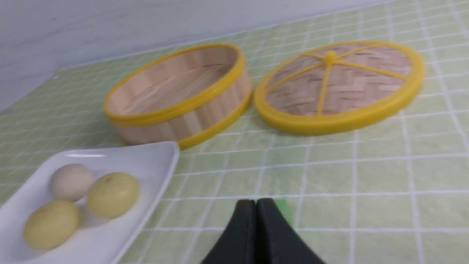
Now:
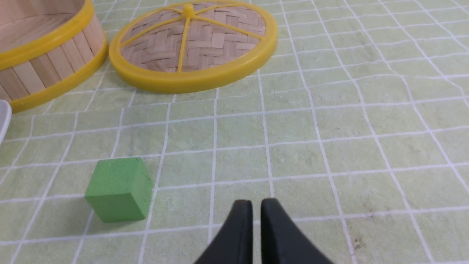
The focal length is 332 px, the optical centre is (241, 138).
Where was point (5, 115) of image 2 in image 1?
[173, 154]
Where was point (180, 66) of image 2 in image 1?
[319, 110]
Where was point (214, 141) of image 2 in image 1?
[354, 186]
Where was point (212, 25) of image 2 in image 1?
[353, 69]
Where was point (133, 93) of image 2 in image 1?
[274, 135]
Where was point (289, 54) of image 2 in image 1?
[438, 93]
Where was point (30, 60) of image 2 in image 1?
[194, 109]
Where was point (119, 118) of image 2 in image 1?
[262, 158]
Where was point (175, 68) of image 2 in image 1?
[314, 112]
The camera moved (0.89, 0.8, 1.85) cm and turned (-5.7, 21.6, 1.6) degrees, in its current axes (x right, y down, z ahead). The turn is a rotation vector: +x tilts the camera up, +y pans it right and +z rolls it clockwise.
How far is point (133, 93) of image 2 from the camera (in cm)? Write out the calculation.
Match in image 1: (274, 135)
Lens distortion: small
With the camera's turn undone = (274, 135) rotated by (5.7, -21.6, -1.6) degrees = (145, 102)
Parallax in x = 145 - 133 = 12 px
Pixels from centre = 145 - 241 = -96 px
Depth = (focal length * move right - pixels from centre * move ahead) / parallax = (332 * 0.89 - (-96) * 1.85) / 12 = (295.48 - (-177.6)) / 12 = 473.08 / 12 = 39.4 cm
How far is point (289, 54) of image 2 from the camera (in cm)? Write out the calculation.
Match in image 1: (438, 93)
Lens distortion: small
With the camera's turn undone = (438, 93) rotated by (5.7, -21.6, -1.6) degrees = (294, 63)
Parallax in y = 63 - 54 = 9 px, too small to triangulate
Depth by eye: about 42.7 cm
